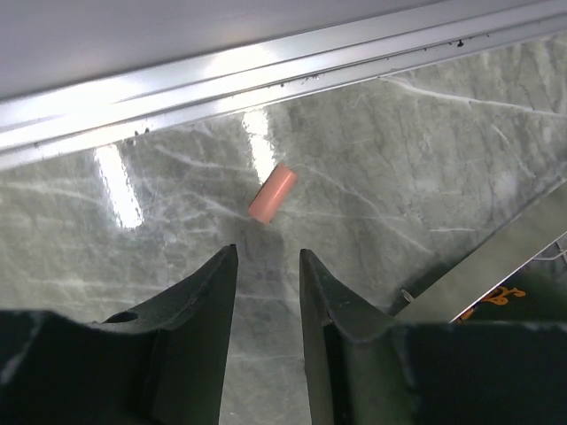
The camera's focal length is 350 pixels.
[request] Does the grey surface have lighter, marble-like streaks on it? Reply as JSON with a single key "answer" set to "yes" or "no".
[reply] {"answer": "yes"}
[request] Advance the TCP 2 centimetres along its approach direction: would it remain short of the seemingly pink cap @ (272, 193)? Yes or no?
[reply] yes
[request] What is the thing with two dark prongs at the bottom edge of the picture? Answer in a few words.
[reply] The gripper's black fingers
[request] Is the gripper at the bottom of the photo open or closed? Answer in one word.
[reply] Open
